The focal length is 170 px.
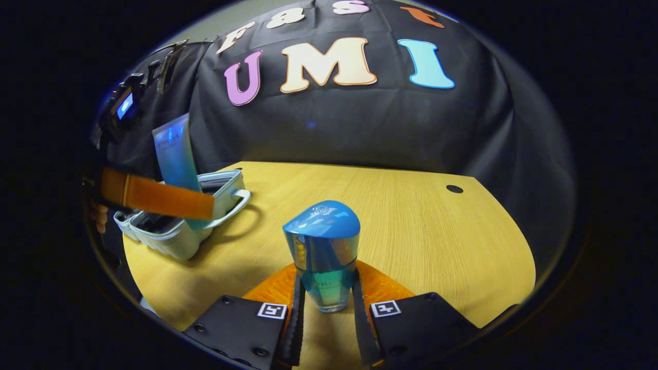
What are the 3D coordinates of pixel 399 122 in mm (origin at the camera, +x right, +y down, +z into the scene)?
(262, -285, 526)

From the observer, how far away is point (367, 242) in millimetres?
275

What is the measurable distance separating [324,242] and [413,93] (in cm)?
65.2

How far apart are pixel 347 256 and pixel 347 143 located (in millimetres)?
594

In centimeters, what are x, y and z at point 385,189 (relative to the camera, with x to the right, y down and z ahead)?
(16.5, -0.3, 46.5)

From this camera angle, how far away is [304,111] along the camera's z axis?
600 millimetres

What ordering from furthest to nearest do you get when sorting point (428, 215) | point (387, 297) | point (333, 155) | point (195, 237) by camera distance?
point (333, 155), point (428, 215), point (195, 237), point (387, 297)

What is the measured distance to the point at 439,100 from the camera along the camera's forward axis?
0.427 metres

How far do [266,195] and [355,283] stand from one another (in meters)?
0.420

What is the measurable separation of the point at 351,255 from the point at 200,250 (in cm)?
32.5

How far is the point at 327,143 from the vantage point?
0.650 meters

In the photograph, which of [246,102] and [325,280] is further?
[246,102]

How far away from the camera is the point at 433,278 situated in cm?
17.7

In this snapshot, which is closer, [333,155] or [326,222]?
[326,222]

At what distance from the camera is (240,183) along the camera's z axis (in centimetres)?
40.7

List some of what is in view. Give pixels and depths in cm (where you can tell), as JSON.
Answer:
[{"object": "open suitcase", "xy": [179, 231]}, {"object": "bottle", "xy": [322, 252], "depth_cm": 8.7}]

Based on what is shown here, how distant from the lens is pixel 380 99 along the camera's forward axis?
0.503 metres

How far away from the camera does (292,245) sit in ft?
0.303
